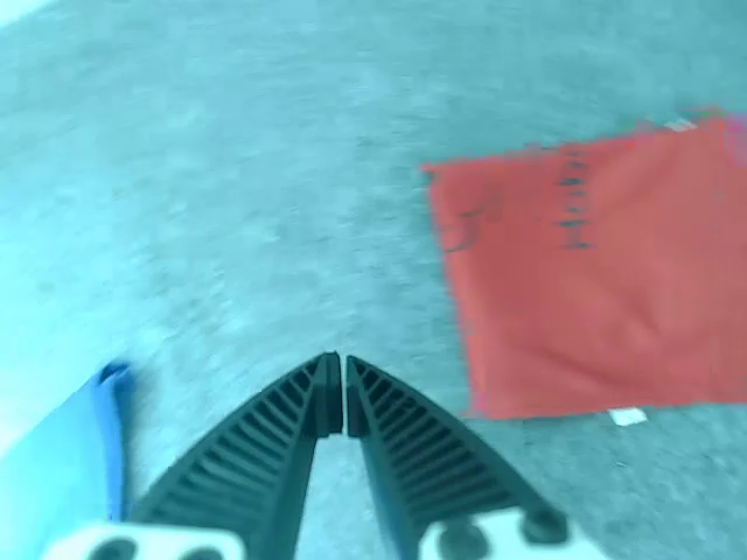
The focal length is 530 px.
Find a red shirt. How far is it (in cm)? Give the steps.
Pixel: (595, 274)
Edges: (585, 143), (604, 409)
Size in pixels = √((604 - 585)² + (409 - 143)²) = 267 px
Physical size ≈ 15.3 cm
Distance = focal length × physical size / size in pixels = 530 × 15.3 / 267 = 30.4 cm
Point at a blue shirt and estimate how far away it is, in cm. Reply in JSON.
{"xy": [64, 468], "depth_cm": 30.6}
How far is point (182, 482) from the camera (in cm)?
9.0
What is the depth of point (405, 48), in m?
0.34
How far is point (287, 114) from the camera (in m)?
0.34
